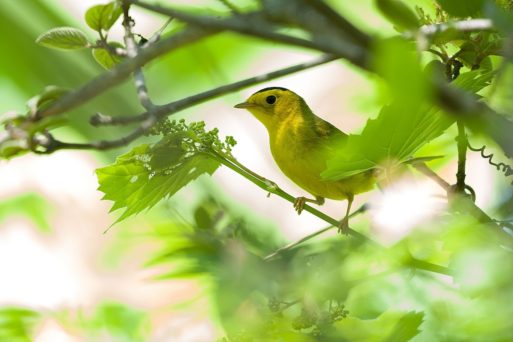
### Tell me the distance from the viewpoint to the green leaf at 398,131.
0.314 m

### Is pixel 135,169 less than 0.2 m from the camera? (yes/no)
No

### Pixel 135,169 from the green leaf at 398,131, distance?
0.141 m

